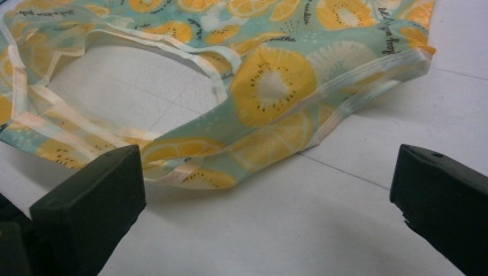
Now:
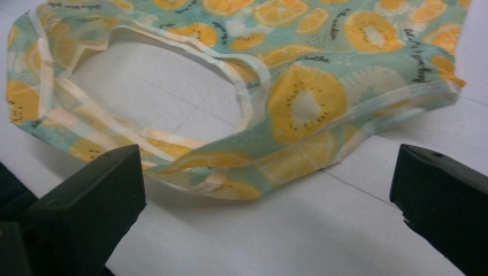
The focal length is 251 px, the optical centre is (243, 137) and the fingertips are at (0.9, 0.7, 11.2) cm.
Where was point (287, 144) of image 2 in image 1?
[257, 126]
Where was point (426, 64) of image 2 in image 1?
[393, 35]
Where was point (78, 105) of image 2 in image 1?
[49, 108]
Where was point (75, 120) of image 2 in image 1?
[44, 121]
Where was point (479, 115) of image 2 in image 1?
[457, 85]
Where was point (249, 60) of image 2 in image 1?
[222, 51]
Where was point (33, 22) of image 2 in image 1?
[2, 30]
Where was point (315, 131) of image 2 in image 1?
[286, 111]
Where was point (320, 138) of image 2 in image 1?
[294, 120]
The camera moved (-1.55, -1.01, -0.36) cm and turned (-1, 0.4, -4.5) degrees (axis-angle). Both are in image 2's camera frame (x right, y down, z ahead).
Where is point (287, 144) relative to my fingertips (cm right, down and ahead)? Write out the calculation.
Match in image 1: (257, 126)
Lens distortion: small
Corrected for the turn = (257, 126) rotated by (1, -0.4, 4.5) degrees = (256, 123)
Parallax in x = 256 - 287 = -31 px
Pixels from centre = 256 - 243 = 13 px
Depth = (focal length * move right - pixels from centre * move ahead) / parallax = (251 * (-1.55) - 13 * (-0.36)) / (-31) = (-389.05 - (-4.68)) / (-31) = -384.37 / (-31) = 12.4 cm
Right of the camera = (x - centre x) * depth / focal length = (287 - 243) * 12.4 / 251 = 2.2 cm
Down from the camera = (y - centre y) * depth / focal length = (144 - 137) * 12.4 / 251 = 0.3 cm
Offset = (right, down, depth) - fingertips = (2.2, 0.3, 12.4) - (0.9, 0.7, 11.2) = (1.3, -0.4, 1.2) cm
Is that point where the fingertips would close? maybe
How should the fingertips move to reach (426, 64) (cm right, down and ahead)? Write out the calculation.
Match in image 1: (393, 35)
Lens distortion: small
Corrected for the turn = (393, 35) rotated by (1, -0.4, 4.5) degrees = (399, 42)
Parallax in x = 399 - 426 = -27 px
Pixels from centre = 399 - 243 = 156 px
Depth = (focal length * move right - pixels from centre * move ahead) / parallax = (251 * (-1.55) - 156 * (-0.36)) / (-27) = (-389.05 - (-56.16)) / (-27) = -332.89 / (-27) = 12.3 cm
Right of the camera = (x - centre x) * depth / focal length = (426 - 243) * 12.3 / 251 = 9.0 cm
Down from the camera = (y - centre y) * depth / focal length = (64 - 137) * 12.3 / 251 = -3.6 cm
Offset = (right, down, depth) - fingertips = (9.0, -3.6, 12.3) - (0.9, 0.7, 11.2) = (8.1, -4.3, 1.1) cm
Is that point where the fingertips would close? no
